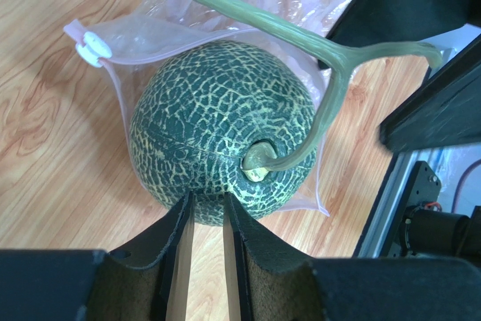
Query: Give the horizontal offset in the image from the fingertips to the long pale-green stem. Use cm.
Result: 4.7 to the right
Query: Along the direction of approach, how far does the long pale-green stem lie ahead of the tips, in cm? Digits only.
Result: 1.1
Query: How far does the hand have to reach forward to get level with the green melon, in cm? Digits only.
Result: 3.1
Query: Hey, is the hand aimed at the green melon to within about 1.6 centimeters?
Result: no
